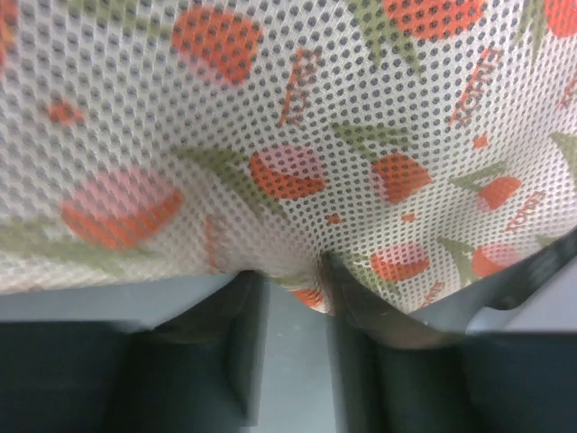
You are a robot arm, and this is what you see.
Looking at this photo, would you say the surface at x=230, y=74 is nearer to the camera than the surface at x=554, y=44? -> yes
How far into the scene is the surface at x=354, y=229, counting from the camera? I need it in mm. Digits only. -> 132
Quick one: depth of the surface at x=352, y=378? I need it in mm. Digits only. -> 69
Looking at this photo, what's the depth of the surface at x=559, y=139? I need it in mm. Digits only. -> 136
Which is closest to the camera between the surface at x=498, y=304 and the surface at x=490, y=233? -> surface at x=490, y=233
